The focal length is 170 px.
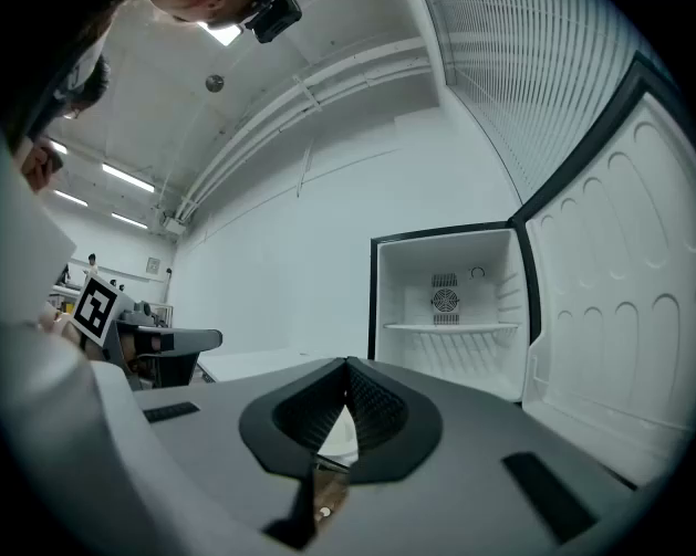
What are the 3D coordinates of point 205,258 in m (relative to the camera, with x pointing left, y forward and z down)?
(2.553, 2.465, -0.354)

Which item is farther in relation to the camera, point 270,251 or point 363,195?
point 270,251

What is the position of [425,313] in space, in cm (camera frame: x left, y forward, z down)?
(-28.2, 57.2, 13.0)

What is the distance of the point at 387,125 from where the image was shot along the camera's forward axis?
1.112m

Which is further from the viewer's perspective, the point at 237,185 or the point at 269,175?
the point at 237,185

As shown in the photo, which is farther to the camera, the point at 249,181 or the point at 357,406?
the point at 249,181

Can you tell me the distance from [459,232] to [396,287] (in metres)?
0.300

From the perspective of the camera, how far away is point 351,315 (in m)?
0.918

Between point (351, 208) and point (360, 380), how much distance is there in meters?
1.130

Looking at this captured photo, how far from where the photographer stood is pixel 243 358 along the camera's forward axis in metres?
0.712

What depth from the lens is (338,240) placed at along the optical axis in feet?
3.530

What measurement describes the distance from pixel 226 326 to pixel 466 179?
2411 millimetres

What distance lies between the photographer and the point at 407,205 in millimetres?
888

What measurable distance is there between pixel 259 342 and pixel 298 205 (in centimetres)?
122.1

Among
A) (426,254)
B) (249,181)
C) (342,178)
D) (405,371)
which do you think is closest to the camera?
(405,371)

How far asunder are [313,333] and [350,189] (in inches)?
40.28

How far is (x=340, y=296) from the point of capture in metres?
0.978

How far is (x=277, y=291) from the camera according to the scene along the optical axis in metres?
1.253

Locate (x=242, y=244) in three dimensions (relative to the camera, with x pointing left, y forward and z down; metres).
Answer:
(1.200, 1.717, -0.378)

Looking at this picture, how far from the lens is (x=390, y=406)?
65mm

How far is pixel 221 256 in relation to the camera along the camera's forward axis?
1.997m

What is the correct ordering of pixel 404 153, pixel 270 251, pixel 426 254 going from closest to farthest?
pixel 426 254 → pixel 404 153 → pixel 270 251

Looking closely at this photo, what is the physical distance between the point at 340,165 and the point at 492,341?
151.8 centimetres
